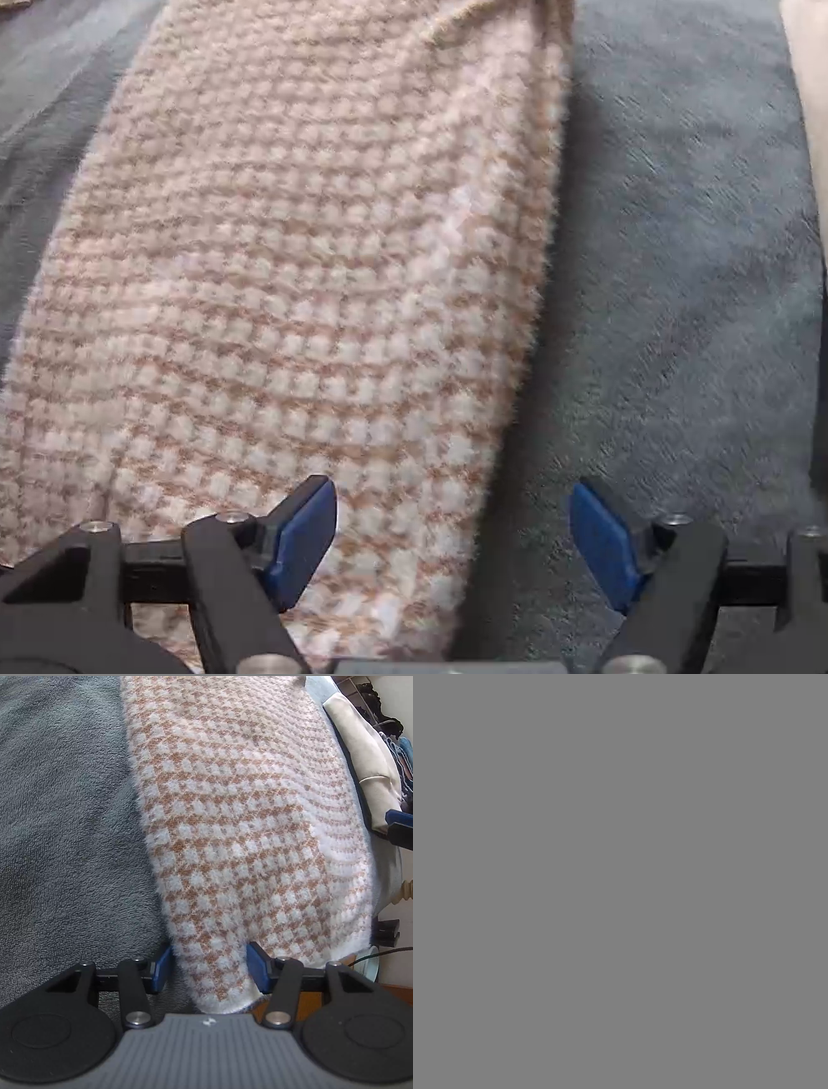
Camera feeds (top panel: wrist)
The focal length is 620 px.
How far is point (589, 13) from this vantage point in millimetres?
299

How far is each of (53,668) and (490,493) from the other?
179 millimetres

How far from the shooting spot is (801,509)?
190mm

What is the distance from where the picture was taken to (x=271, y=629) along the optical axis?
0.066 metres

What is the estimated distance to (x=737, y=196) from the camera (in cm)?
24.1

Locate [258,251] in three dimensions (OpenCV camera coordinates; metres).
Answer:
(-0.064, -0.035, 0.251)

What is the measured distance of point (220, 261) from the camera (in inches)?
9.92

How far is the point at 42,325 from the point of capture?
263 millimetres

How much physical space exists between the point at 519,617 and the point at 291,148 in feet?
0.693

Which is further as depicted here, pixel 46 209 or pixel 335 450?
pixel 46 209

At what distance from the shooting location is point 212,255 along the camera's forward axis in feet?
0.835

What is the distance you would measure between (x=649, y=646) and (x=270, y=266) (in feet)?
0.706

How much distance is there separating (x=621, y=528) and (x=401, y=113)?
0.693ft

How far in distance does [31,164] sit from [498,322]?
13.07 inches

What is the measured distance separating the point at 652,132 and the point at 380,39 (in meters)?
0.138

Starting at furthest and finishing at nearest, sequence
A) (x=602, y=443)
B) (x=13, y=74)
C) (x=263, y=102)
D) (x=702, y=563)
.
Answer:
1. (x=13, y=74)
2. (x=263, y=102)
3. (x=602, y=443)
4. (x=702, y=563)

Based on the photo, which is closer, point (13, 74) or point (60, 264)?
point (60, 264)

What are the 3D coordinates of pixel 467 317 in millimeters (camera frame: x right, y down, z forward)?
(18, -7, 215)

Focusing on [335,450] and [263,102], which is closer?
[335,450]

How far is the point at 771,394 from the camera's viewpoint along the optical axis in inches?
8.18

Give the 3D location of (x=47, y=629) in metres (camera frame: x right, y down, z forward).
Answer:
(-0.043, 0.033, 0.057)

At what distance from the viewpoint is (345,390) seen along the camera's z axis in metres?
0.224

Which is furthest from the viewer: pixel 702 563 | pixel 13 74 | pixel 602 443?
pixel 13 74
